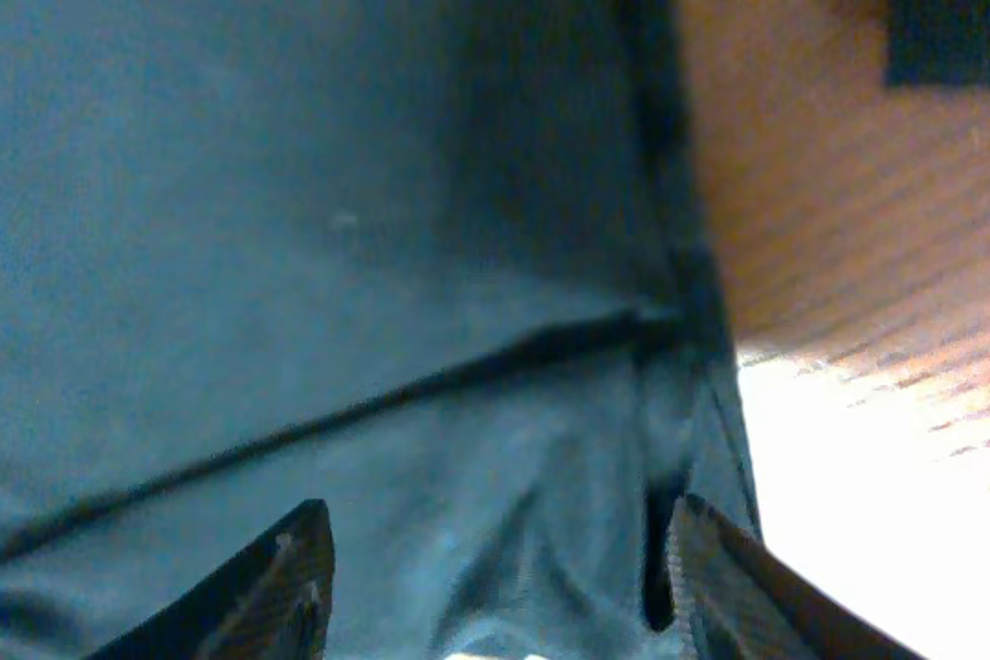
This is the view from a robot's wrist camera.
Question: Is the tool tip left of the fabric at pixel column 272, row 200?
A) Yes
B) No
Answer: B

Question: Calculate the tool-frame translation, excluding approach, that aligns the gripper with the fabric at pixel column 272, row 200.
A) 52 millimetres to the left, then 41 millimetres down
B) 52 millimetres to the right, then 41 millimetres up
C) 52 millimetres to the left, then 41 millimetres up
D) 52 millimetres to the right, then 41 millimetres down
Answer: C

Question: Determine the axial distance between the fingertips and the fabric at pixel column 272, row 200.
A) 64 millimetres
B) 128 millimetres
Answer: A

